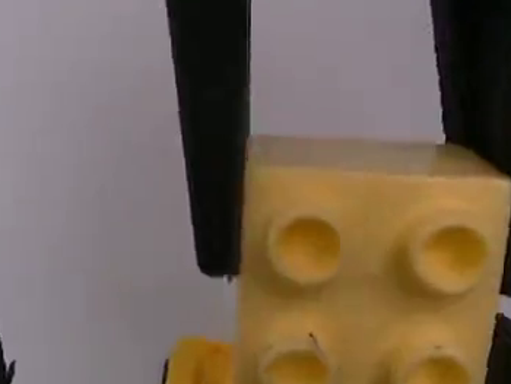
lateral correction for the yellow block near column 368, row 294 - right
